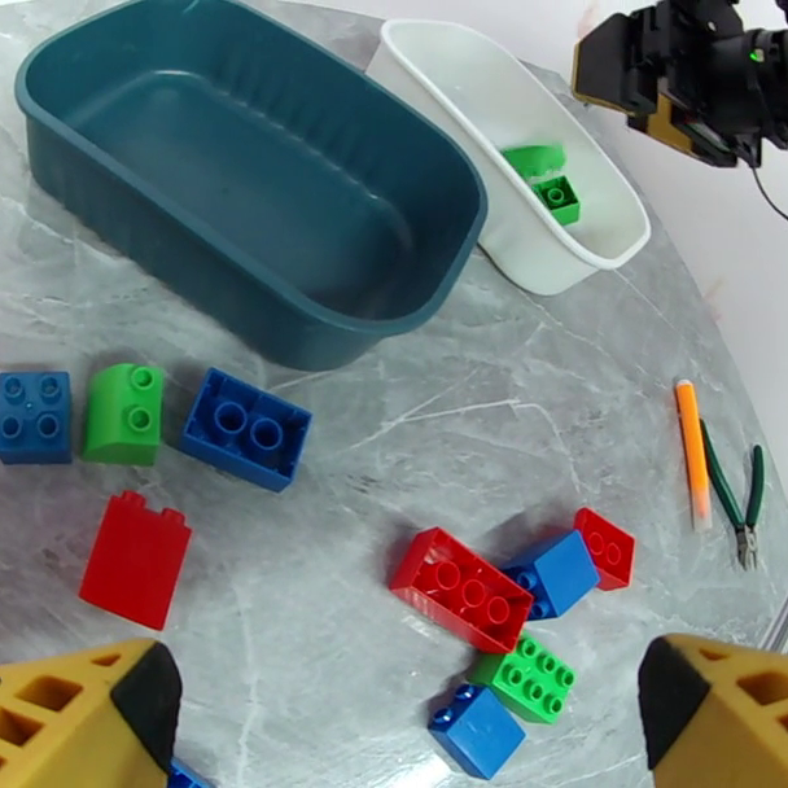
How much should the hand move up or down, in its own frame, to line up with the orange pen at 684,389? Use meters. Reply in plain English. Shift 0.10 metres down.
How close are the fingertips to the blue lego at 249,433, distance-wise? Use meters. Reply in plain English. The gap is 0.14 metres.
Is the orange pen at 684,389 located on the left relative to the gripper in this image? No
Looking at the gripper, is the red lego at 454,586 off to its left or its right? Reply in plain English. The answer is right.
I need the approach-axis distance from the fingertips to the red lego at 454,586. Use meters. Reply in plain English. 0.11 metres ahead.
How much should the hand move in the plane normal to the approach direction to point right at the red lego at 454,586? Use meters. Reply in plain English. Move 0.02 metres right and 0.09 metres down.
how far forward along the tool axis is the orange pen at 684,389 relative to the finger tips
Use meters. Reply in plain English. 0.32 metres forward.
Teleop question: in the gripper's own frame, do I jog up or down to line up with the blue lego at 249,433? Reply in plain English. Move down.
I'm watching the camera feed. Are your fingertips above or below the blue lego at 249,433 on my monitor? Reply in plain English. The fingertips appear below the blue lego at 249,433 in the picture.
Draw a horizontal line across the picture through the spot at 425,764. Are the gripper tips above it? Yes.
